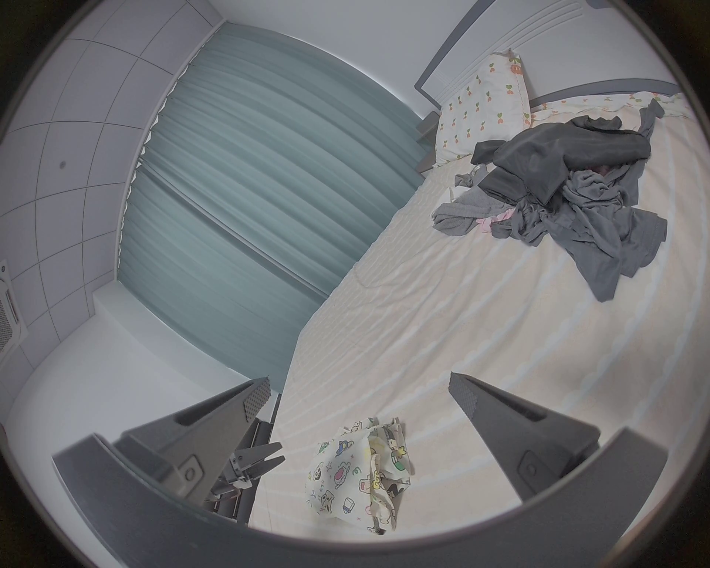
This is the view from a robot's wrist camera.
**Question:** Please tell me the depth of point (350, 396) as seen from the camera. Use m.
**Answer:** That's 0.497 metres.

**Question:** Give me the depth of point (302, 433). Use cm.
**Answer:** Around 56.9 centimetres.

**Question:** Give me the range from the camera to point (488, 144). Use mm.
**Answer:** About 490 millimetres.

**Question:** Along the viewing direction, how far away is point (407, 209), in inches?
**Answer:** Roughly 42.3 inches from the viewpoint.

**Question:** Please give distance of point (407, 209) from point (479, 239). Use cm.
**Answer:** The distance is about 73.8 centimetres.

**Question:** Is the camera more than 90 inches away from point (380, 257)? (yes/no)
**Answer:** no

